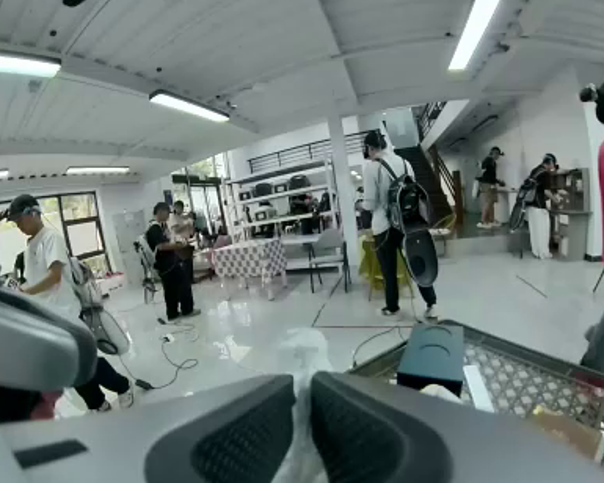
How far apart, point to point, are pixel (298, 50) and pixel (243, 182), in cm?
243.1 cm.

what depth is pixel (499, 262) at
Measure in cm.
298.9 cm.

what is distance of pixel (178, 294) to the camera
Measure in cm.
280.0 cm.

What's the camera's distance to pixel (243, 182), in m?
4.200 m.

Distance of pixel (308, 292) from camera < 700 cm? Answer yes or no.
Yes.

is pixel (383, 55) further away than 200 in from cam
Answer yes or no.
No.

